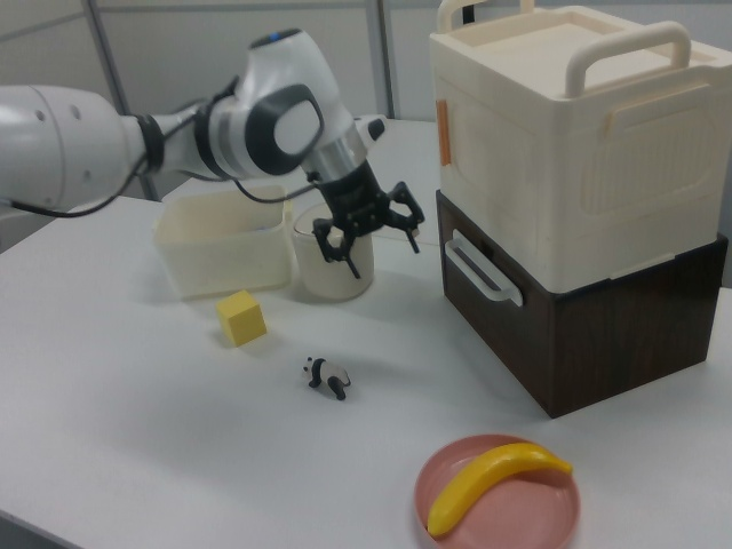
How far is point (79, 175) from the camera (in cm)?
59.2
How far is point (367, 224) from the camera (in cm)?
94.4
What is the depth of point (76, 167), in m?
0.586
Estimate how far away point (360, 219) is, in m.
0.938
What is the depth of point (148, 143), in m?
0.769
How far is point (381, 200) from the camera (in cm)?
92.7
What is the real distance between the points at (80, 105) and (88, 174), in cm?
5.9
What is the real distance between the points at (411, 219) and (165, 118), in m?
0.348
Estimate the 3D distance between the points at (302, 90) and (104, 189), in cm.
26.3
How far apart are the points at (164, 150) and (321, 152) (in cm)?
18.5
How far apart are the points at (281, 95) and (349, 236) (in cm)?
23.9
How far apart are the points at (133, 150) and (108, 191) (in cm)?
13.5
